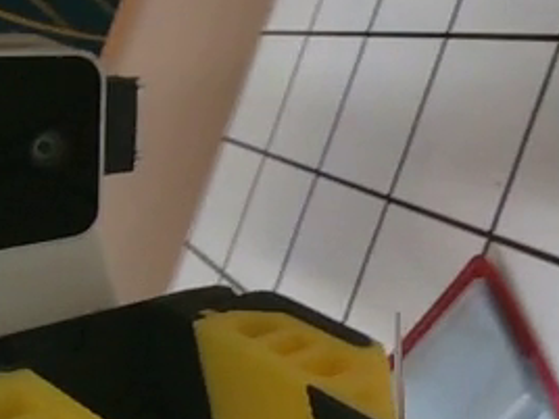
[INFO] the spot at pixel (195, 163) distance from viewpoint: 80 centimetres
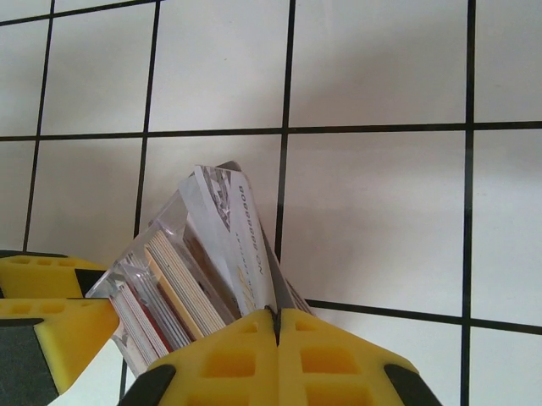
[INFO] the spot at pixel (302, 34) distance from viewpoint: 20 centimetres
